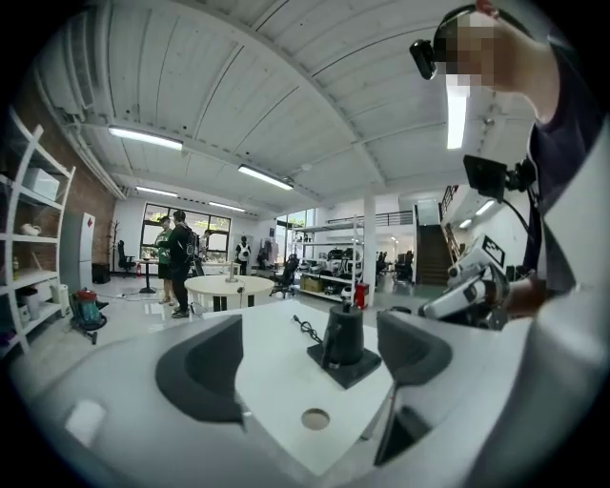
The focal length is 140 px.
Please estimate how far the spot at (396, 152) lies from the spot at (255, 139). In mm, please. 2379
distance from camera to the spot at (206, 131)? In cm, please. 160.5
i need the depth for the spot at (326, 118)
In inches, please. 61.5
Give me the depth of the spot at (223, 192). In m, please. 3.785
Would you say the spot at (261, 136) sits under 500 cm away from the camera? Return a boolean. true
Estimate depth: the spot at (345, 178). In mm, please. 3145
